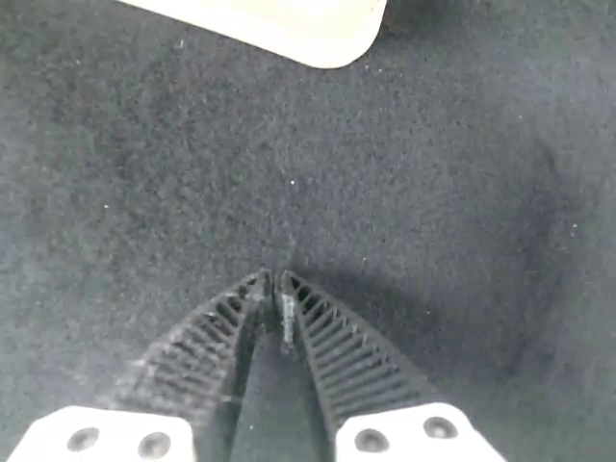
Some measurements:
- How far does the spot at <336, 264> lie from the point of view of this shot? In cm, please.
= 13.7
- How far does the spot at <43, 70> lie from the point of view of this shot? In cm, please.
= 12.8
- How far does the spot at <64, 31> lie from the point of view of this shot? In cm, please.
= 12.9
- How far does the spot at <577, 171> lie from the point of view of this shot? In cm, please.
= 14.8
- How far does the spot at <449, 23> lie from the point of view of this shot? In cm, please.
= 14.5
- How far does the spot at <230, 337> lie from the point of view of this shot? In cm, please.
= 10.1
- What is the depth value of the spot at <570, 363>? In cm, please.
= 14.7
